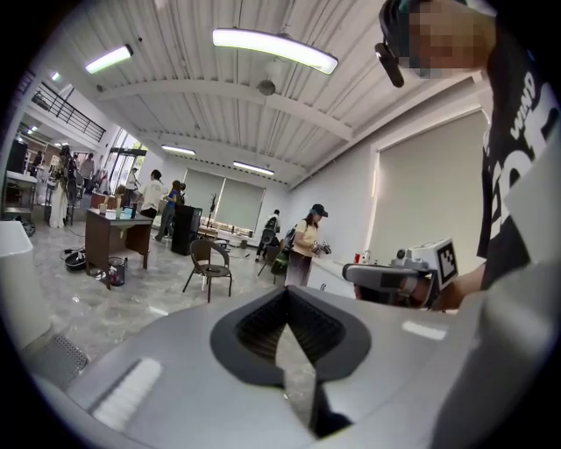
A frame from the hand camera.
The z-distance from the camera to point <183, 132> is 256.7 centimeters.
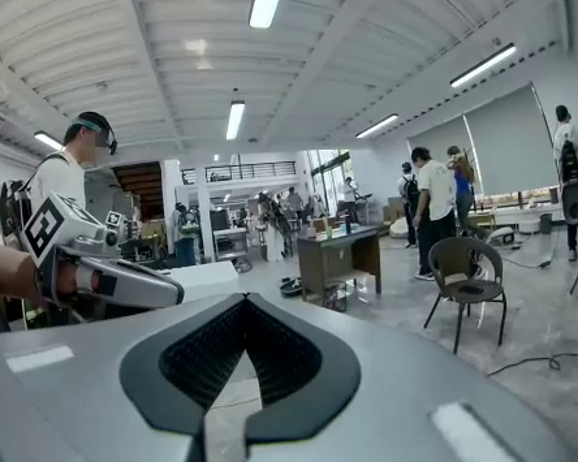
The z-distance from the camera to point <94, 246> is 15.1 centimeters.
